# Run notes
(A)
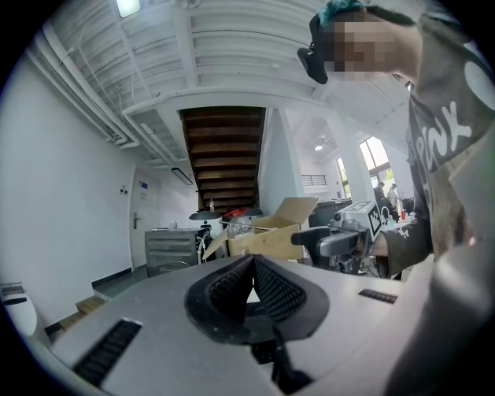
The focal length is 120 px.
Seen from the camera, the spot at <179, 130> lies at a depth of 1.65 metres.
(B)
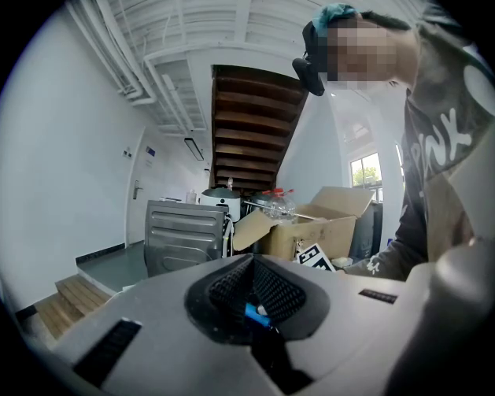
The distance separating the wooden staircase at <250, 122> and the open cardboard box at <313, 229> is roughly 1.63 metres.
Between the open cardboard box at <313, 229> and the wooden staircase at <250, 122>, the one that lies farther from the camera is the wooden staircase.
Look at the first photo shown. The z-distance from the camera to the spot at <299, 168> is 1.24 metres.
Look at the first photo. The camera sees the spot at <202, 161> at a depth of 2.08 metres.
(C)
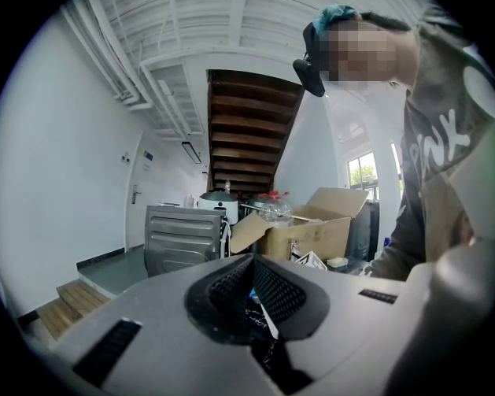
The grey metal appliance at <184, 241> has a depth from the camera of 0.65 metres.
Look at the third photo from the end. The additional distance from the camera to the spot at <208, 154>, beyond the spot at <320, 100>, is 0.77 metres.
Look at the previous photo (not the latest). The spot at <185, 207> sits 0.65 metres from the camera.
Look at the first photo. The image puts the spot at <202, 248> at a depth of 0.95 metres.
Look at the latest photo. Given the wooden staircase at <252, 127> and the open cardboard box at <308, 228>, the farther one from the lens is the wooden staircase.
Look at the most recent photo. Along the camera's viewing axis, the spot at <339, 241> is 0.62 metres out.
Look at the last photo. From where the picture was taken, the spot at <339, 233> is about 0.62 metres away.
